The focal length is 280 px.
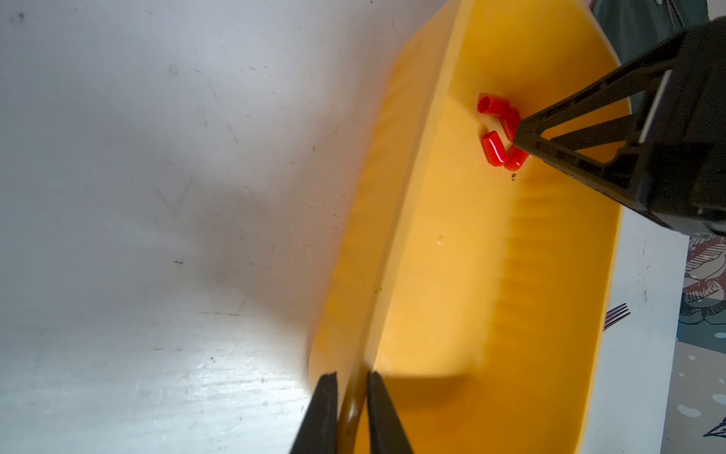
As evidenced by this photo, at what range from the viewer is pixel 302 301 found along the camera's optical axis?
0.142 m

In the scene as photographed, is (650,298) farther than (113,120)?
Yes

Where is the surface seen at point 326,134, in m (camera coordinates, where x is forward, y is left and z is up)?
(0.143, 0.019, 0.045)

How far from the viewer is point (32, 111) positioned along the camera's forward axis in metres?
0.088

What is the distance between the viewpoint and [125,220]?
0.103 meters

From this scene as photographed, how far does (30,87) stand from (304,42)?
103mm

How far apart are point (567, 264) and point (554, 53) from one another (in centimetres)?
12.0

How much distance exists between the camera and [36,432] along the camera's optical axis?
0.093 metres

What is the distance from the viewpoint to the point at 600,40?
158mm

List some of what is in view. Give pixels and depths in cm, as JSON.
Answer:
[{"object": "screw protection sleeves", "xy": [494, 149], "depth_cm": 19.2}]

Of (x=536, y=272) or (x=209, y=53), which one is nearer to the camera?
(x=209, y=53)

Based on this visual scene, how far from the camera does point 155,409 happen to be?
11.1 centimetres

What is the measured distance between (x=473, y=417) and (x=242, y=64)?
233 millimetres

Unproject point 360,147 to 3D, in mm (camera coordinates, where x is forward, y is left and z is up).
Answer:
(154, 2, 41)

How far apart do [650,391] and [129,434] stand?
0.659m

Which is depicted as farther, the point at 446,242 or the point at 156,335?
the point at 446,242

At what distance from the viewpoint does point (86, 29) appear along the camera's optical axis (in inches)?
3.70

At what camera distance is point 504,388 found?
19.0 centimetres
